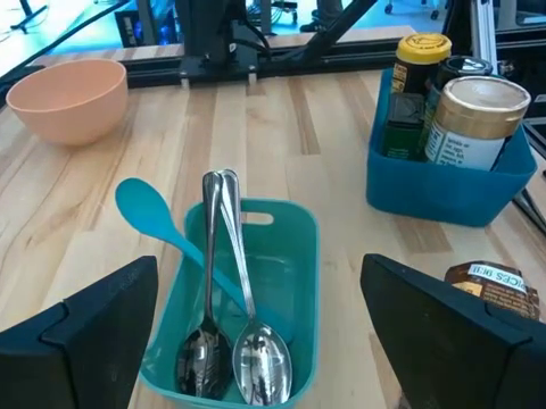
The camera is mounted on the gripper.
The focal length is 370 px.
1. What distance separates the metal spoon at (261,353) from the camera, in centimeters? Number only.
23.5
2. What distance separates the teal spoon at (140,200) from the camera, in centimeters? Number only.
30.0
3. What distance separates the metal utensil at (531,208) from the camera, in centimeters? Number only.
33.6
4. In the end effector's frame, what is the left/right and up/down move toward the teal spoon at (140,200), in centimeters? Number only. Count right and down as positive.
[-8.5, +4.1]
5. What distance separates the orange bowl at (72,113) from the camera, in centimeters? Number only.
42.3
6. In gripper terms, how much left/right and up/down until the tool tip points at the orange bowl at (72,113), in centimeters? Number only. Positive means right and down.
[-19.6, -1.4]
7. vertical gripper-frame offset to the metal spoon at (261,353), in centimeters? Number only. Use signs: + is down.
+11.2
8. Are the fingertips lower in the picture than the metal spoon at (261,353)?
no
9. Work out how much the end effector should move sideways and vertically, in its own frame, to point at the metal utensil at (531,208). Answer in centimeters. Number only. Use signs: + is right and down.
[+26.6, +6.0]
